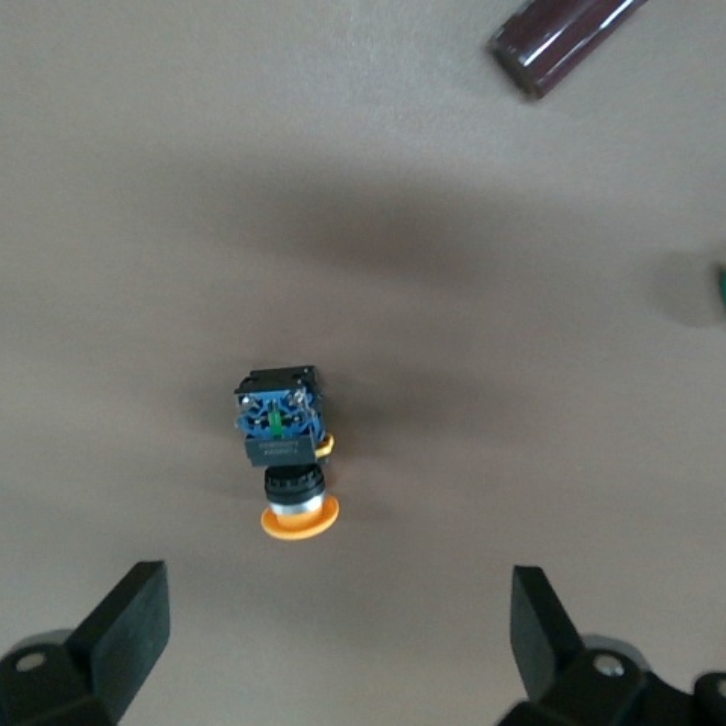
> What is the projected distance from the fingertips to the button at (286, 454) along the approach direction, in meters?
Approx. 0.108 meters
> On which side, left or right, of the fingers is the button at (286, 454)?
Left
